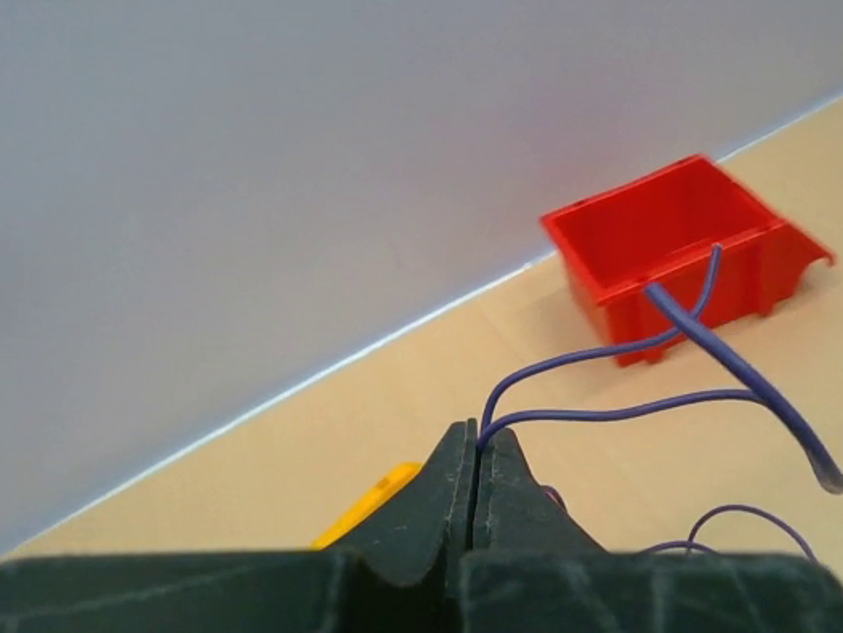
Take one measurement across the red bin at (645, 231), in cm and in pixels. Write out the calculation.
Actual span ≈ 13.1 cm
Edges: (660, 170), (722, 323)
Apparent span = sqrt((722 - 660)^2 + (323 - 170)^2) = 165 px
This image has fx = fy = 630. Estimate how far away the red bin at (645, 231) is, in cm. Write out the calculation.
Depth = focal length * actual span / apparent span = 630 * 13.1 / 165 = 50.0 cm
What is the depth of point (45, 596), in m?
0.03
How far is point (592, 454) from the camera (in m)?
0.42
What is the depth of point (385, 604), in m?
0.04
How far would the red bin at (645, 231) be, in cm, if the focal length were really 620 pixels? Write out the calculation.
Depth = focal length * actual span / apparent span = 620 * 13.1 / 165 = 49.2 cm
